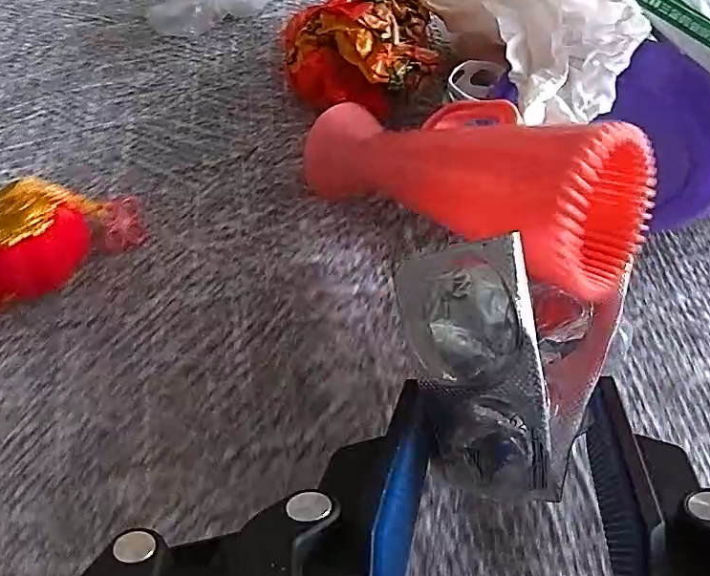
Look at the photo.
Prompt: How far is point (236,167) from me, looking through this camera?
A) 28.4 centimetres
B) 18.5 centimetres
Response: B

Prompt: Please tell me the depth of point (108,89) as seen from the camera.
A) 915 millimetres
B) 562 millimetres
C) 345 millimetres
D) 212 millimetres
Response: D

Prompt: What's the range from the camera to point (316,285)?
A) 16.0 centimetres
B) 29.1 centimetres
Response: A

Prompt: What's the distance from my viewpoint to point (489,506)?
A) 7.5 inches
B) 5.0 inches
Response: B

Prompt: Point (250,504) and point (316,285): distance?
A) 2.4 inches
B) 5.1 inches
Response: A

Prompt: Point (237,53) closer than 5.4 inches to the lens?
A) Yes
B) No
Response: B

